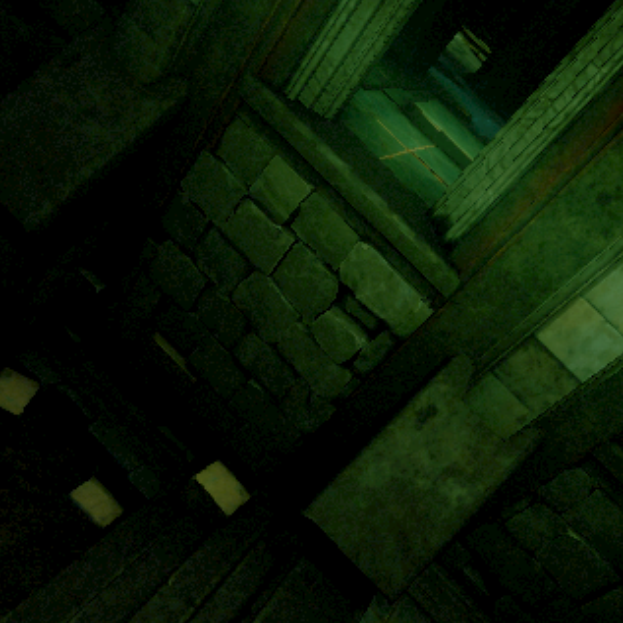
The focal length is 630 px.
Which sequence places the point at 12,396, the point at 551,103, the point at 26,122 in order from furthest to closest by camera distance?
the point at 12,396 > the point at 26,122 > the point at 551,103

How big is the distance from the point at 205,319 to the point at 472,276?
2.57 m

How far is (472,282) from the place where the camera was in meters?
4.75

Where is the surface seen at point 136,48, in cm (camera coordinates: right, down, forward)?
(-138, -206, 522)

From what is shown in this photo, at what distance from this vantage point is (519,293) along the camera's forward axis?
15.2 ft

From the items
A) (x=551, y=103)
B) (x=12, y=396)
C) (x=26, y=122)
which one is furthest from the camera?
(x=12, y=396)

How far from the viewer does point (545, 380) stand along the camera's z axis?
4.52m

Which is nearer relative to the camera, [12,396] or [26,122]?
[26,122]

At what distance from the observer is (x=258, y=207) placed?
540cm

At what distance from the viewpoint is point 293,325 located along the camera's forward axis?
218 inches

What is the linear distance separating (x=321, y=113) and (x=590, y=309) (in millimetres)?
2764

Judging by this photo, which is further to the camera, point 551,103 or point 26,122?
point 26,122

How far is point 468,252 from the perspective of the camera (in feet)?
16.1

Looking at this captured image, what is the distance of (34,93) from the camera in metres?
5.22

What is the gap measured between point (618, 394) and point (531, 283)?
3.35 ft

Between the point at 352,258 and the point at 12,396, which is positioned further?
the point at 12,396

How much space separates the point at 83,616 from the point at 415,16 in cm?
787

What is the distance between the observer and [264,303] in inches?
222

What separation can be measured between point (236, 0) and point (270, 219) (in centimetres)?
161

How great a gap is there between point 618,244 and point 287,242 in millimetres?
2510

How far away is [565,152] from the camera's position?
4420 mm

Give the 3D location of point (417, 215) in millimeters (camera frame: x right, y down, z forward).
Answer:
(881, -779, 5307)

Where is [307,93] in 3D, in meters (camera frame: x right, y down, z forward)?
(-0.03, -1.78, 5.42)
